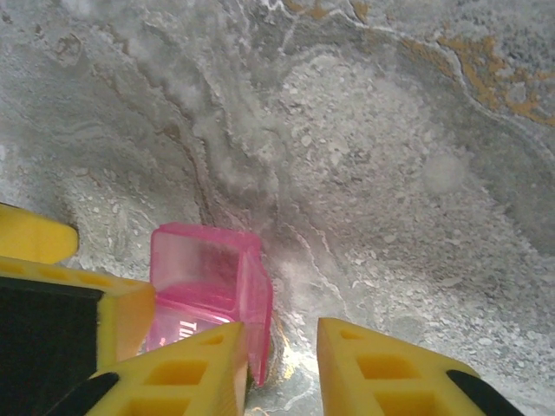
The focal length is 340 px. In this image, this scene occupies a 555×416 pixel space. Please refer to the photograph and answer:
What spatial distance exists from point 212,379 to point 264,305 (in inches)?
2.74

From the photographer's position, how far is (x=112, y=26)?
165mm

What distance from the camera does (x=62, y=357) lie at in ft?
0.29

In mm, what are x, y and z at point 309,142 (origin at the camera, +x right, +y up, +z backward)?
(11, 24, -125)

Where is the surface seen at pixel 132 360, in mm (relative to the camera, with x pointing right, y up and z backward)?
(-30, -31, -69)

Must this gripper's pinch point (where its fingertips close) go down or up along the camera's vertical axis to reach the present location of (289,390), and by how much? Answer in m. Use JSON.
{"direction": "down", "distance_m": 0.040}

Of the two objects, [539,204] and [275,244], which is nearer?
[539,204]

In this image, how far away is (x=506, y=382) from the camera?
0.10 metres

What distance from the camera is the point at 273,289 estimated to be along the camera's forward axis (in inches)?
5.38

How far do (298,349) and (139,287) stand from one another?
0.217 feet

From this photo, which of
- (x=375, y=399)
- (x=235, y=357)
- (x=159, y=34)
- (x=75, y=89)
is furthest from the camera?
(x=75, y=89)

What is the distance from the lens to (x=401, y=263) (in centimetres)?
11.4

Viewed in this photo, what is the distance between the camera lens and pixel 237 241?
130 millimetres

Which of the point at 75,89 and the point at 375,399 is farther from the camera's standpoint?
the point at 75,89

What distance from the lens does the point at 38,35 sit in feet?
0.63

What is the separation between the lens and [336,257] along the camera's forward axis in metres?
0.12

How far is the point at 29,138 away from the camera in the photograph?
20.5cm

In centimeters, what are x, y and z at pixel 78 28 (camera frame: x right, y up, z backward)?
(-10.5, 9.5, -17.6)

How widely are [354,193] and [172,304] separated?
8.1cm

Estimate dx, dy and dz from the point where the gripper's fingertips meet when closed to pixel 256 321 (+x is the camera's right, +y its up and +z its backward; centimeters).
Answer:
(-1.0, -0.8, -3.6)

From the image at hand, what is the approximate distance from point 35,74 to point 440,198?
0.23 meters

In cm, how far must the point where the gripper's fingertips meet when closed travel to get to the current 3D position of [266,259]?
4.7

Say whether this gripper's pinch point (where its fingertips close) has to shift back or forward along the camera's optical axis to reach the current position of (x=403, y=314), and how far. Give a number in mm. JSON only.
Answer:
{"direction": "forward", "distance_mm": 22}

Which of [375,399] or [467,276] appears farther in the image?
[467,276]

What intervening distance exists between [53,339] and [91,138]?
0.12 metres

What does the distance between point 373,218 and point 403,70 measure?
0.05 metres

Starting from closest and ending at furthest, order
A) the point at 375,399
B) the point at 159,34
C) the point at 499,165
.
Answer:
the point at 375,399 < the point at 499,165 < the point at 159,34
